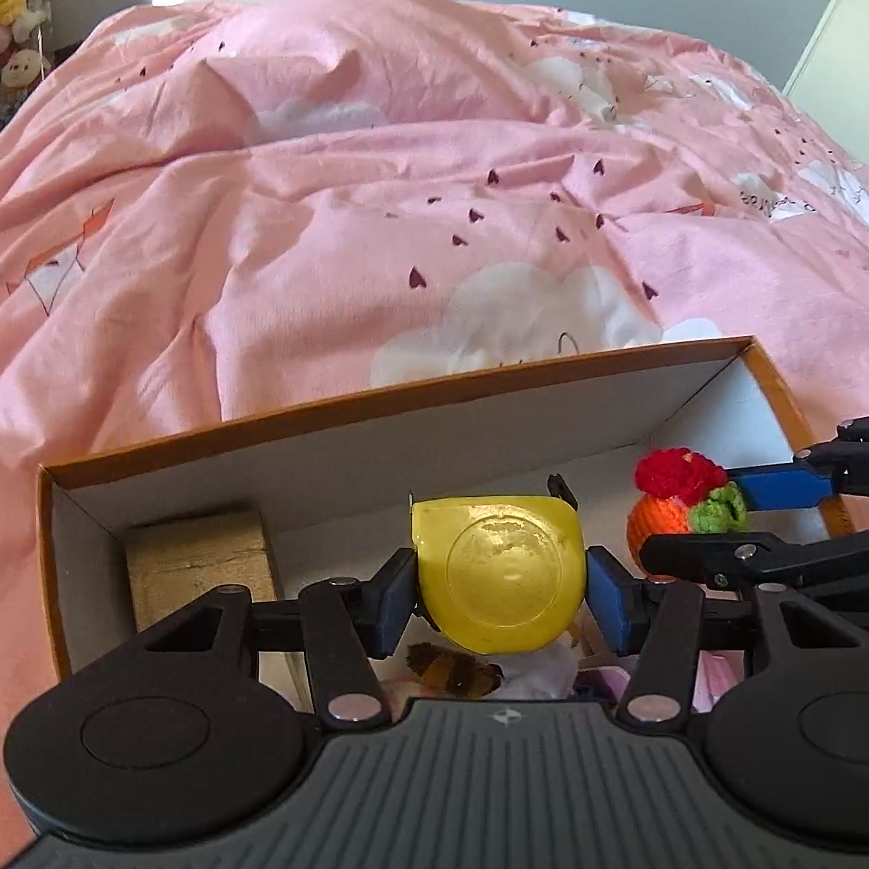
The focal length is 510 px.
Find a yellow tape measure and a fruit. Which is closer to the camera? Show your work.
Yellow tape measure: pixel (500, 575), depth ≈ 13.5 cm
Fruit: pixel (680, 504), depth ≈ 17.9 cm
Depths: 13.5 < 17.9
Answer: yellow tape measure
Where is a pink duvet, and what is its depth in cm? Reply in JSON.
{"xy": [435, 207], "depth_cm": 33.9}
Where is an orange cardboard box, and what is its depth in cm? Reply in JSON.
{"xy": [394, 402], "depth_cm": 16.0}
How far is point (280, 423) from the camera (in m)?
0.144
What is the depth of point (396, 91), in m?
0.396
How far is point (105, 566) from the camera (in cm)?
14.1
